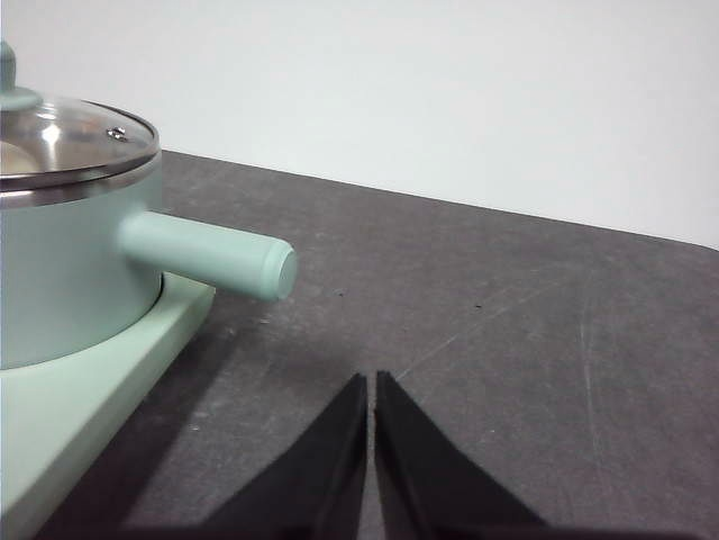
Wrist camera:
How wide should I open the fingers to get around the pot handle near (255, 264)? Use a full sentence.
Answer: The pot handle near (255, 264) measures 27mm across.
how long is the pot handle near (255, 264)
Use a full sentence.
Answer: The physical length of the pot handle near (255, 264) comes to roughly 86mm.
Tell me the distance from the camera to the pot handle near (255, 264). Use a full sentence.
Answer: In camera coordinates, the pot handle near (255, 264) has a depth of 233mm.
